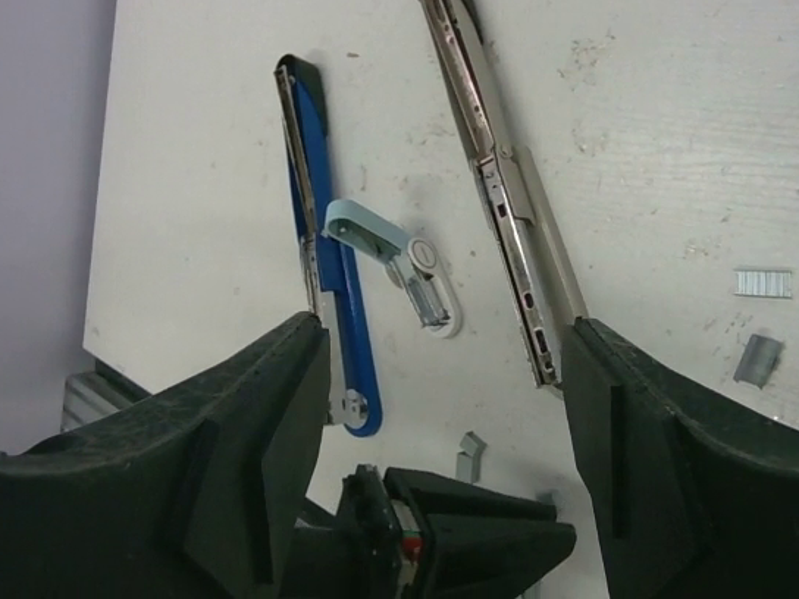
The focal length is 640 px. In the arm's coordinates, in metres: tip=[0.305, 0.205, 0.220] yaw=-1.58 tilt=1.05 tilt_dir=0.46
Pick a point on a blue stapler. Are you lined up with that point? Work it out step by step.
Blue stapler: pixel (329, 264)
Where the gripper would land if lowered vertically: (711, 286)
Gap right in the image ≈ -0.261 m
Gap up in the image ≈ 0.008 m
Image right, in the arm's axes = (cos(yaw), sin(yaw)) = (cos(-1.58), sin(-1.58)) = (-0.009, -1.000)
Image up, in the arm's axes = (-sin(yaw), cos(yaw)) = (1.000, -0.009)
Move = gap right × image right + gap up × image up = -0.261 × (-0.009, -1.000) + 0.008 × (1.000, -0.009) = (0.010, 0.261) m
Goal = tip + move = (0.305, 0.205) + (0.010, 0.261) = (0.315, 0.466) m
Length of the move = √(0.010² + 0.261²) = 0.261 m
Lined up (within 0.02 m)? 0.261 ≥ 0.02, so no
